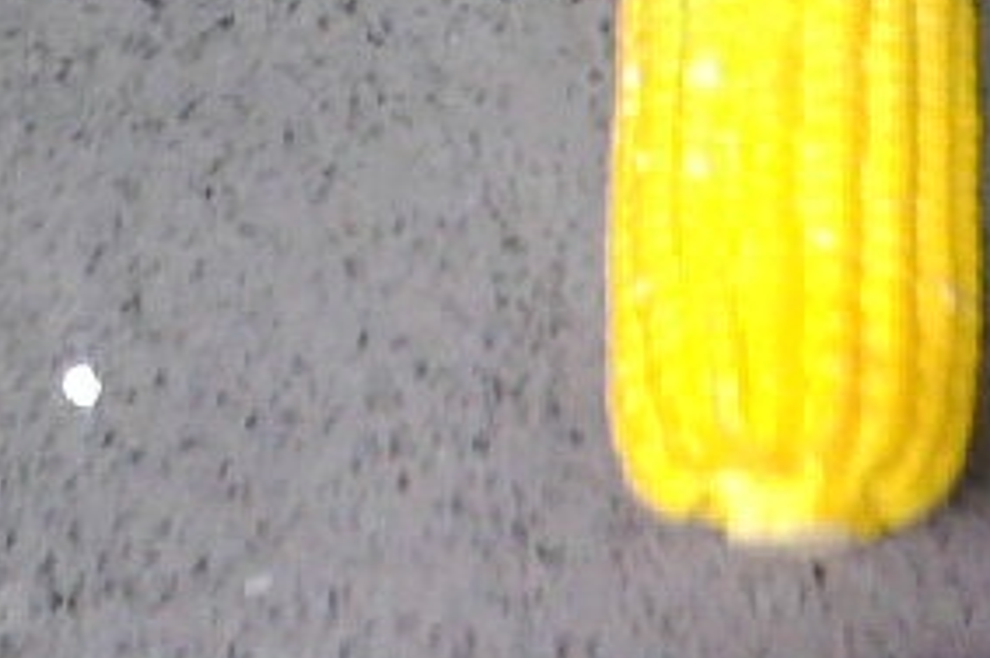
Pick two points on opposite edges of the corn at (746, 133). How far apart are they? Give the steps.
Real size ≈ 5.0 cm
Endpoints: (613, 133), (981, 133)
Apparent size = 981 − 613 = 368 px
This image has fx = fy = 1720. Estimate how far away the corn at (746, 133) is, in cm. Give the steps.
Distance = focal length × real size ÷ apparent size = 1720 × 5.0 ÷ 368 = 23.4 cm
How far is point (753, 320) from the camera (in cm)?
22.1
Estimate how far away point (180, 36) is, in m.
0.27
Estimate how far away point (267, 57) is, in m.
0.27
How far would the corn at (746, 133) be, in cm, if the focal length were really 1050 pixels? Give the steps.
Distance = focal length × real size ÷ apparent size = 1050 × 5.0 ÷ 368 = 14.3 cm
